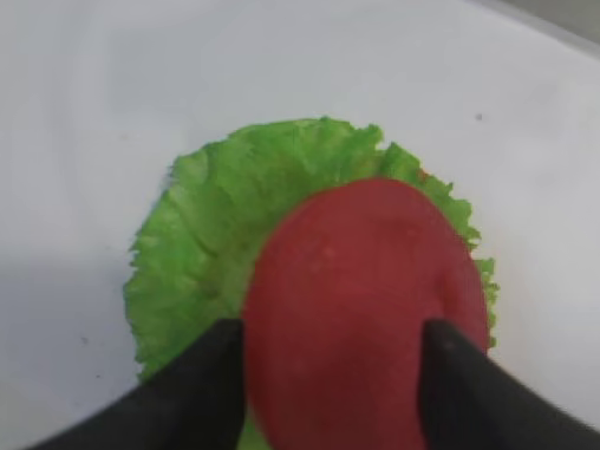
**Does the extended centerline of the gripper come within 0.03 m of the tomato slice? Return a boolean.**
true

